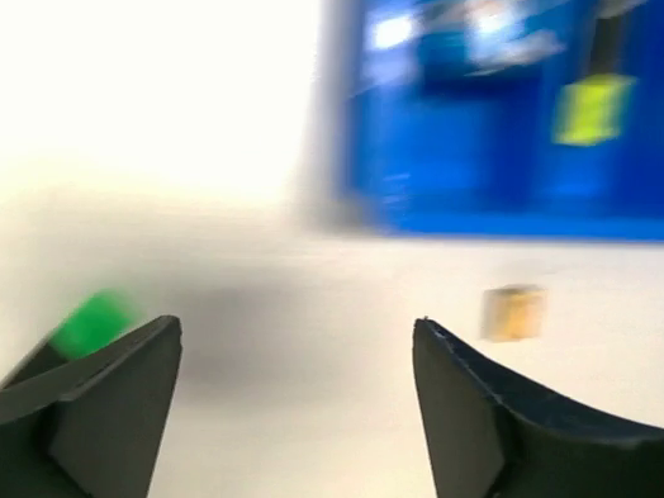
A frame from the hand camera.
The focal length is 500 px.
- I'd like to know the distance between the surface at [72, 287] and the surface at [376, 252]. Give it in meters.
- ~0.173 m
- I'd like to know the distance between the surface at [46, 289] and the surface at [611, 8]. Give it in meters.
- ~0.331 m
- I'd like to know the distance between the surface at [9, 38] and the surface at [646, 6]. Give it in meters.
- ~0.329 m
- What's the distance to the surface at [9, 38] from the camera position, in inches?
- ~9.2 in
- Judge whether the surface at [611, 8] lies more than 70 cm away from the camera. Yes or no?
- no
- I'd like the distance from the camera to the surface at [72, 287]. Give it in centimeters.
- ~26.7 cm
